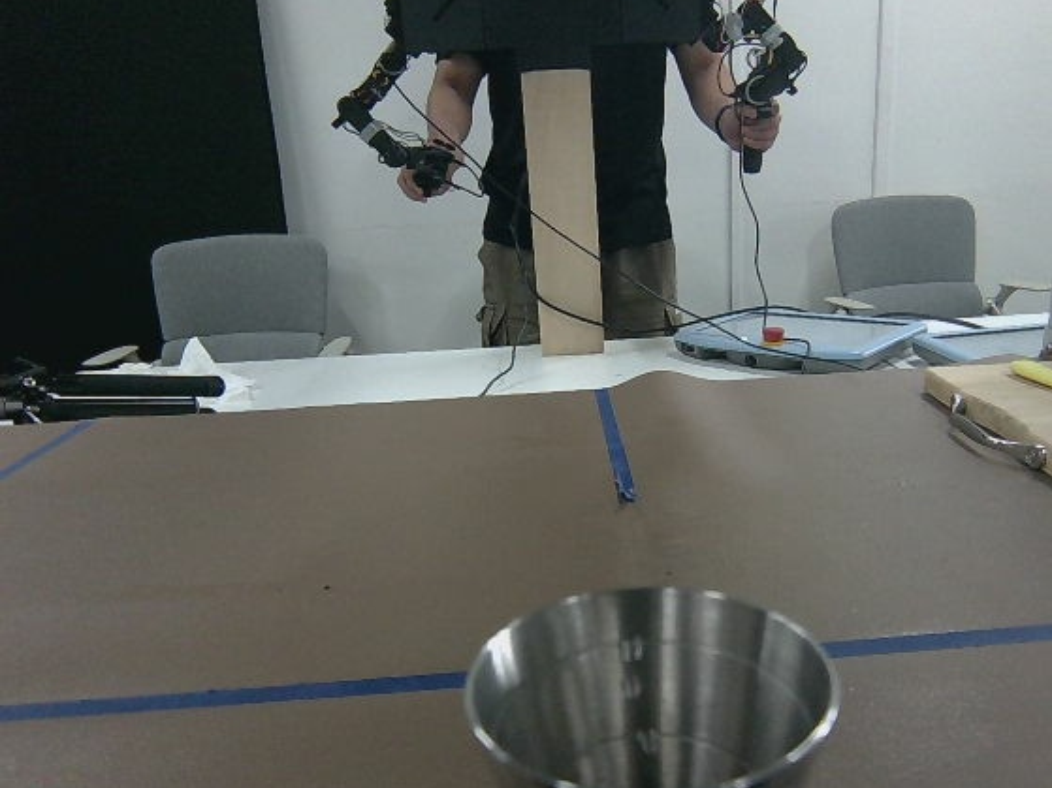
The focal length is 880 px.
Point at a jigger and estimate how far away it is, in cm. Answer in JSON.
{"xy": [650, 719], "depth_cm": 21.1}
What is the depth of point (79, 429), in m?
0.67
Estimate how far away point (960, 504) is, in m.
0.45
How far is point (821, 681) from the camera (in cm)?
18.9
